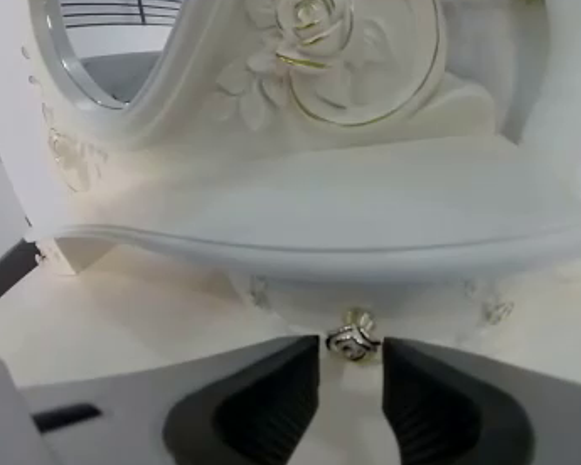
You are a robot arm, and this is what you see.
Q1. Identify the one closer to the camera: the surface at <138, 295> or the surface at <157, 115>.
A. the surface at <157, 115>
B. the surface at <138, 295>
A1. A.

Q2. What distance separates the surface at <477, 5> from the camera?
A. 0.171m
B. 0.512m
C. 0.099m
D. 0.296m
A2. C.

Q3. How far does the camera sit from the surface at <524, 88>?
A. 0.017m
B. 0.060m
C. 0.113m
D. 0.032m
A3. C.

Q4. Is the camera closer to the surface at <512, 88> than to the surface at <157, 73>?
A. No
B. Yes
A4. B.

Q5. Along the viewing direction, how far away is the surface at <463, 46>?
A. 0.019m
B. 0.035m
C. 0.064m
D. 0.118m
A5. D.

